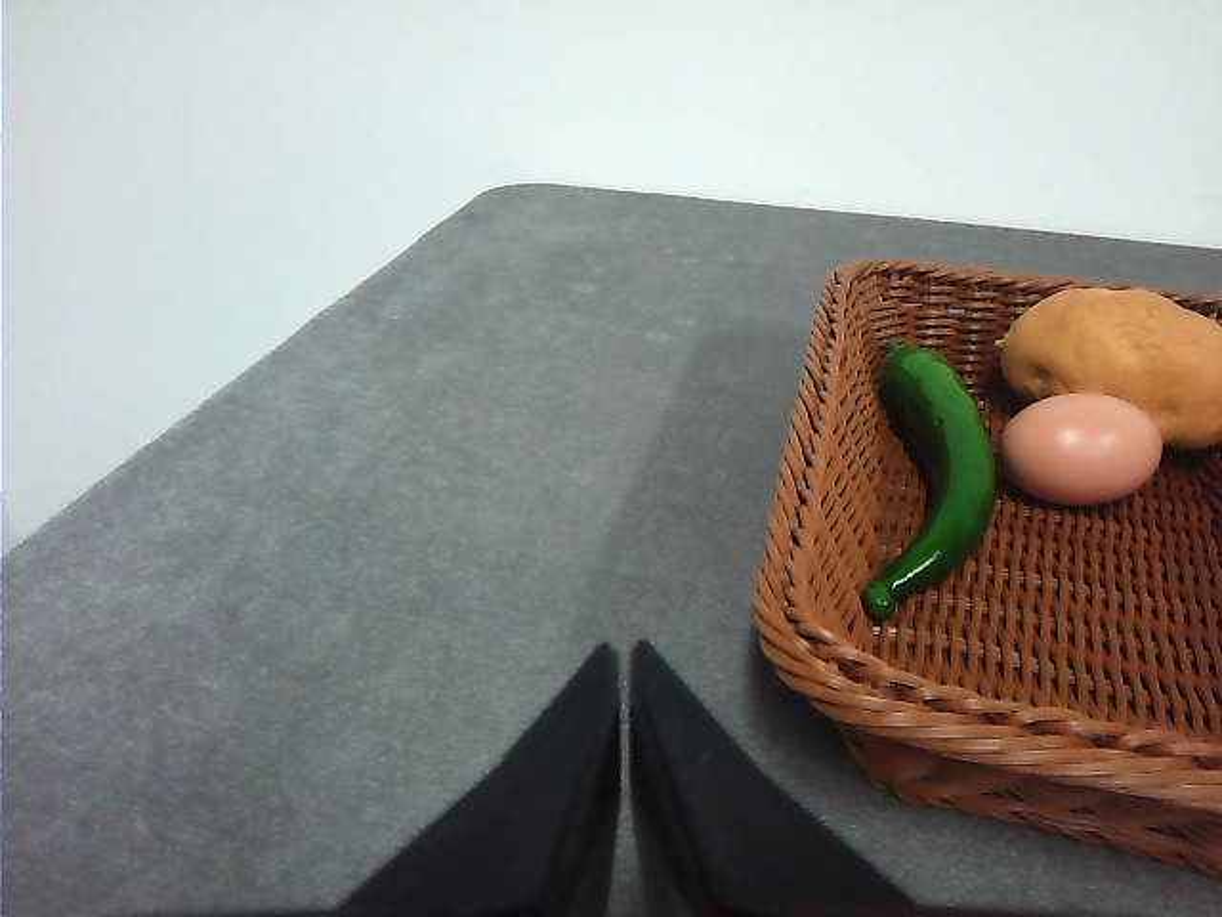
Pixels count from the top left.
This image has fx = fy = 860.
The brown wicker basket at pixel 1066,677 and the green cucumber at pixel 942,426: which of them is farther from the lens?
the green cucumber
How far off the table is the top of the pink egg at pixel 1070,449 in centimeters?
roughly 4.7 centimetres
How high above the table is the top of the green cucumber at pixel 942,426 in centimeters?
roughly 4.1 centimetres
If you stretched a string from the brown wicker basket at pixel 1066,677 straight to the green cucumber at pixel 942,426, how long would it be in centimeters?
roughly 10.7 centimetres
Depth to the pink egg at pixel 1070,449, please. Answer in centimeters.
roughly 32.5 centimetres
